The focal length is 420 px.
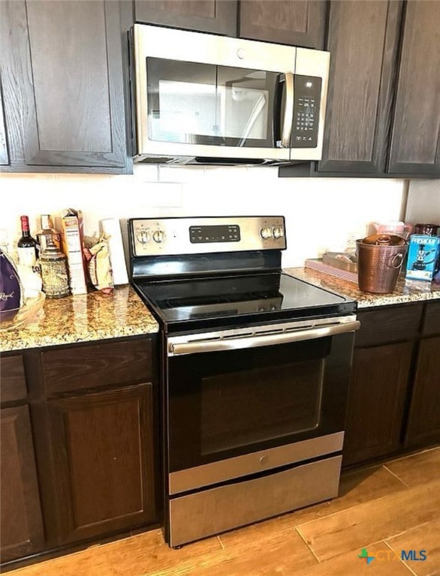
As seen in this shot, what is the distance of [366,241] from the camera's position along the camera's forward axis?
1.76m

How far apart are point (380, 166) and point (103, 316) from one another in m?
1.40

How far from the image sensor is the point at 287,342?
1.44m

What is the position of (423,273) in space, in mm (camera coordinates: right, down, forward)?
(964, -70, 1980)

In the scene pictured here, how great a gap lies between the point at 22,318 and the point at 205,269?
0.79 metres

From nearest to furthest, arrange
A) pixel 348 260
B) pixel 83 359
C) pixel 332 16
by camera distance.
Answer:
pixel 83 359
pixel 332 16
pixel 348 260

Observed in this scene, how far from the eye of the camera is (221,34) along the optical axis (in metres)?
1.48

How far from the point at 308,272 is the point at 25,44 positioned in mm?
1474

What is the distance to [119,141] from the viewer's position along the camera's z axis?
1462 mm

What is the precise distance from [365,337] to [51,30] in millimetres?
1560

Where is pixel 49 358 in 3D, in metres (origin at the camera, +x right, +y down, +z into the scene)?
(-0.52, 0.22, 1.26)

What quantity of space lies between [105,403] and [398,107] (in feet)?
5.67

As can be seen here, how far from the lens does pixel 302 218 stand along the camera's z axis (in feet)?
7.08

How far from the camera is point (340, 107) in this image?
1.75 m

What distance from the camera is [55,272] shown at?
1.55 m

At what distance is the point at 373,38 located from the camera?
172 cm

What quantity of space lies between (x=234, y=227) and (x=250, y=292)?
0.34 meters

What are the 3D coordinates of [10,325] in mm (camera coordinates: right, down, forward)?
(-649, 115, 1295)

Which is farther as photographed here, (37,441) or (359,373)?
(359,373)

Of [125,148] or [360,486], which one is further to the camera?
[360,486]

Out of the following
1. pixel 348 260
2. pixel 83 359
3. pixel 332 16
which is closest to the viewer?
pixel 83 359

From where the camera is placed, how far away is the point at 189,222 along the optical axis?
1.81 meters

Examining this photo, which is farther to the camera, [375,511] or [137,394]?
[375,511]
